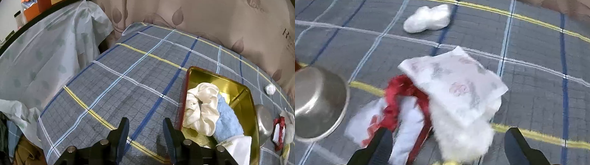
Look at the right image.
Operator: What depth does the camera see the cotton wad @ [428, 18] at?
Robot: About 31 cm.
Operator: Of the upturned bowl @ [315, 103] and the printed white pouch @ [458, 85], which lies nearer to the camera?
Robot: The printed white pouch is nearer.
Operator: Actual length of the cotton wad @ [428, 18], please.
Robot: Roughly 8 cm.
